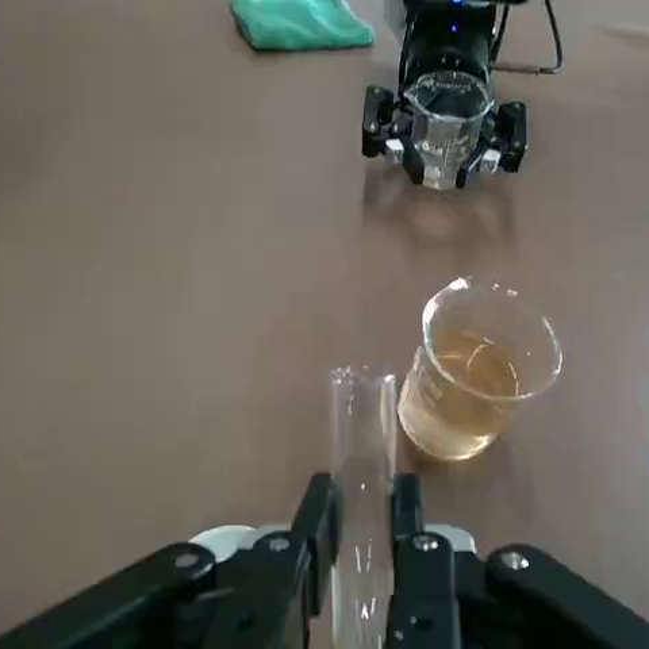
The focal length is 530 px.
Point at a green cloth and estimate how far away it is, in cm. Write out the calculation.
Location: (272, 23)
Edge pixels: (238, 25), (368, 25)
Apparent size = 368 - 238 = 130 px
True size ≈ 15.2 cm
Distance from the camera = focal length · true size / apparent size = 530 · 15.2 / 130 = 62.0 cm
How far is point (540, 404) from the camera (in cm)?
38.1
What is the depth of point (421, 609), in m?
0.08
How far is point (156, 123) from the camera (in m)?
0.47
